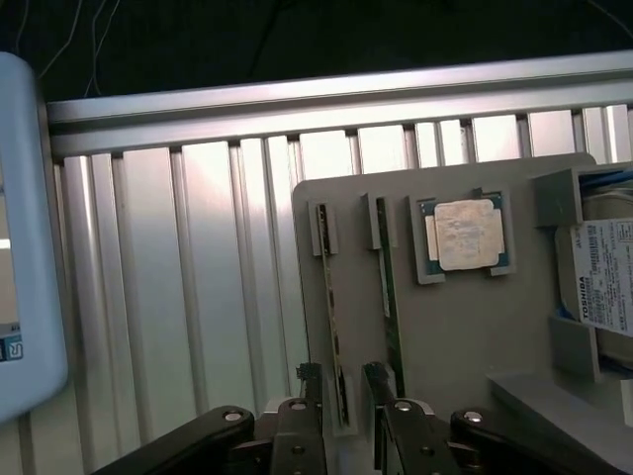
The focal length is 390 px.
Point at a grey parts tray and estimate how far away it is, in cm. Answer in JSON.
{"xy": [471, 324], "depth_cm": 25.7}
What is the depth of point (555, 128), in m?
0.268
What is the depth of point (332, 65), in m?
1.105
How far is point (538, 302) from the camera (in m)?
0.258
